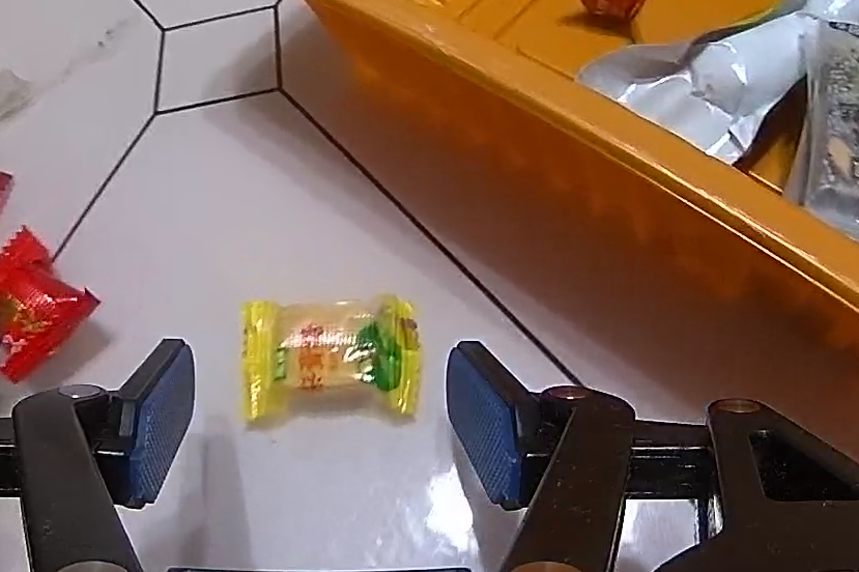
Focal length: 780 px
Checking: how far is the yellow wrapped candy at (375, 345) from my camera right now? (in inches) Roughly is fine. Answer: 7
